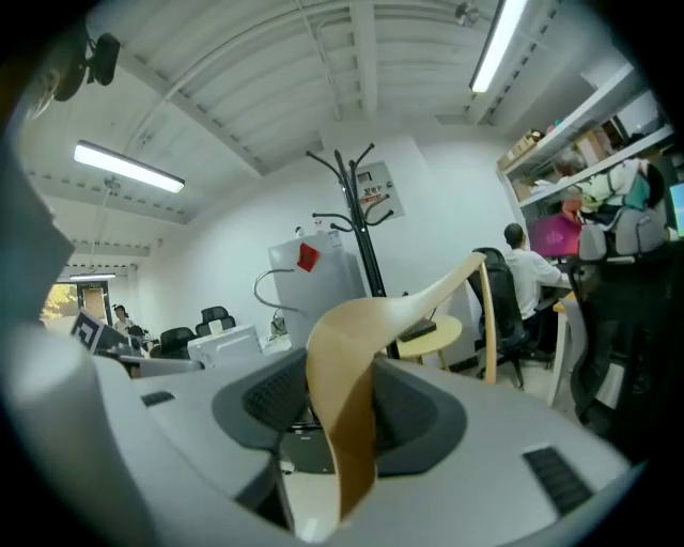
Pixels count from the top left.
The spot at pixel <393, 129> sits 1.37 m from the camera.
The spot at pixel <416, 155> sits 1.33 m from the camera.
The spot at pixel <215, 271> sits 1.95 m from the camera.
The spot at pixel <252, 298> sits 1.82 m from the camera.
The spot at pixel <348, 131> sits 1.45 m from the camera.
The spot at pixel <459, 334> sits 0.76 m from the camera.
